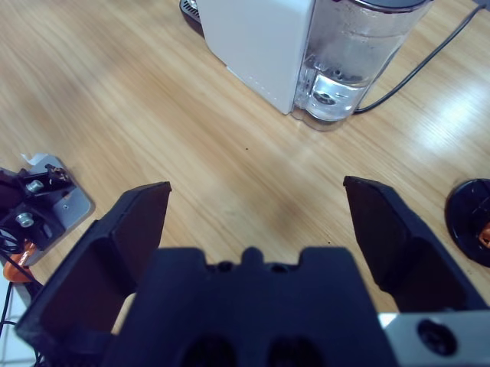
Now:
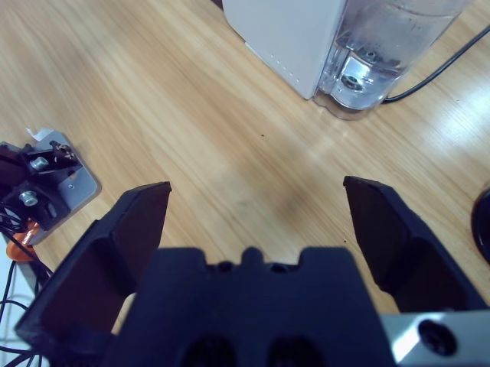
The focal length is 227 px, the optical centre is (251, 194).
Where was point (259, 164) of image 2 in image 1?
[245, 176]
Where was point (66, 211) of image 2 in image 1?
[61, 230]
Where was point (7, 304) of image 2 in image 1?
[5, 325]
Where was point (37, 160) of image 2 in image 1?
[33, 183]
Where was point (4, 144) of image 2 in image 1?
[1, 170]
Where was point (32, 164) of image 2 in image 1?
[28, 186]
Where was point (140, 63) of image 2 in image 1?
[130, 89]
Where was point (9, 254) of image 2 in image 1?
[6, 276]
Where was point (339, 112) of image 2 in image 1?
[315, 124]
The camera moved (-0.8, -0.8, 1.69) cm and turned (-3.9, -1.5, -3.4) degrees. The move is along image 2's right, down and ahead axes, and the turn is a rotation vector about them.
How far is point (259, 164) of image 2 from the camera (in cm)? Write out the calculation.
Match in image 1: (245, 176)
Lens distortion: small
Corrected for the turn = (245, 176) rotated by (3.9, 1.5, 3.4) degrees = (252, 160)
Parallax in x = 252 − 259 = -7 px, too small to triangulate
Depth ≈ 28.0 cm
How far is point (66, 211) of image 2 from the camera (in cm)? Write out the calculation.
Match in image 1: (61, 230)
Lens distortion: small
Corrected for the turn = (61, 230) rotated by (3.9, 1.5, 3.4) degrees = (71, 203)
Parallax in y = 203 − 211 = -8 px, too small to triangulate
Depth ≈ 26.7 cm
